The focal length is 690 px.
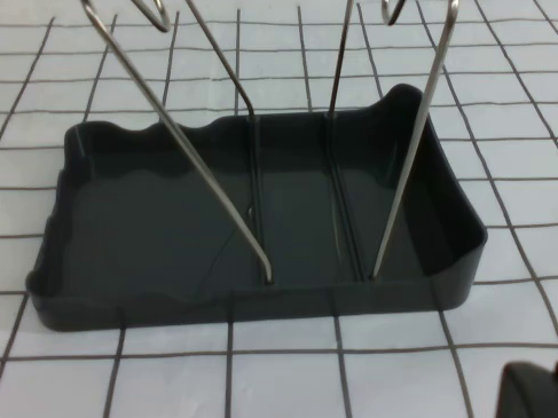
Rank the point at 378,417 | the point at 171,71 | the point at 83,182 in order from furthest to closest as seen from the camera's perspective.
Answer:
the point at 171,71 > the point at 83,182 > the point at 378,417

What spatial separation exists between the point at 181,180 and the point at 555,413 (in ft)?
1.026

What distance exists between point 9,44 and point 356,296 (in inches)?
13.42

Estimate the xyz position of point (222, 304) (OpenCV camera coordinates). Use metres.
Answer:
(-0.024, 0.041, 0.300)

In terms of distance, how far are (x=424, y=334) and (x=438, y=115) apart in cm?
18.2

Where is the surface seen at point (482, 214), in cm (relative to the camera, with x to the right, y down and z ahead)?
(10.9, 0.3, 37.3)

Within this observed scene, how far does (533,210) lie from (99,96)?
276mm

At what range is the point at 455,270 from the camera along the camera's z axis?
301mm

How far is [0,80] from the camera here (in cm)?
46.7

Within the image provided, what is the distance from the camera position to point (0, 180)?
1.278 ft

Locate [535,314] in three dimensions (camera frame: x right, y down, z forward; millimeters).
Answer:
(117, 48, 320)

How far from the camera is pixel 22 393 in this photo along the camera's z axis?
0.283 metres

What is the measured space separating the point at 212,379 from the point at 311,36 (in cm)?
31.3

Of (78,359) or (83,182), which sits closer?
(78,359)

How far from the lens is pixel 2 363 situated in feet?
0.964

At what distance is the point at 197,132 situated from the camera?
1.329 feet

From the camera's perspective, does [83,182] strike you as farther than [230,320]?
Yes

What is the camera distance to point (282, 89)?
1.534ft

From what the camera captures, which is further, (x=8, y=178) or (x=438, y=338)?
(x=8, y=178)

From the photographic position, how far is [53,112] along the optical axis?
441 millimetres

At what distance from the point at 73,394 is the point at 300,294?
0.102m

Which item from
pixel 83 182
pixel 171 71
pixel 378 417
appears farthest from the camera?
pixel 171 71

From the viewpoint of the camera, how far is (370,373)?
292mm
